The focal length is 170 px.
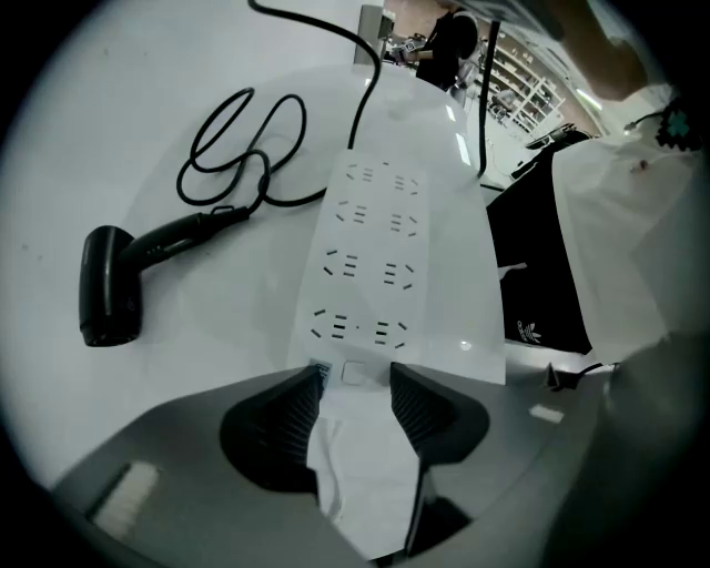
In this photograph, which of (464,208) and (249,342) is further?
(464,208)

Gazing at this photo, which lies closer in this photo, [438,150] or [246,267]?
[246,267]

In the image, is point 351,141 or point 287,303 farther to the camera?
point 351,141

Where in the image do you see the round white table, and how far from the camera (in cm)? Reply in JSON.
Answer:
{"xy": [246, 291], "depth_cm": 13.2}

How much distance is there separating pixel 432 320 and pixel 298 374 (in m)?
0.13

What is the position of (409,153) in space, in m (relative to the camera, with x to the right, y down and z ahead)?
(0.075, -0.177, 0.190)

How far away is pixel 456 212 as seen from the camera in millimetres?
179

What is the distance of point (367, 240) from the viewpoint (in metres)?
0.12

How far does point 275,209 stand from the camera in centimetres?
14.8

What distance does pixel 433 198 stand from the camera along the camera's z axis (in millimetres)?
177

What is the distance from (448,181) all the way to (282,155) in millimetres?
215

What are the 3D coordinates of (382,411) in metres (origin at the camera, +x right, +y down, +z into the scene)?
(0.019, 0.091, 0.101)

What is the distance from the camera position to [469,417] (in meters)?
0.04

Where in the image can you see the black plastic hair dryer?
(111, 287)

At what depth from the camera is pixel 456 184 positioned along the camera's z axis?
0.625ft

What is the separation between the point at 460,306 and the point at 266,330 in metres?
0.19

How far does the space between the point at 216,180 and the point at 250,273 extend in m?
0.13

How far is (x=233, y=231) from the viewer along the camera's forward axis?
5.42 inches

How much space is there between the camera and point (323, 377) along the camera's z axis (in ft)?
0.33

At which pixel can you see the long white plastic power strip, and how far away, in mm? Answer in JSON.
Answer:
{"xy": [388, 255], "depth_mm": 118}
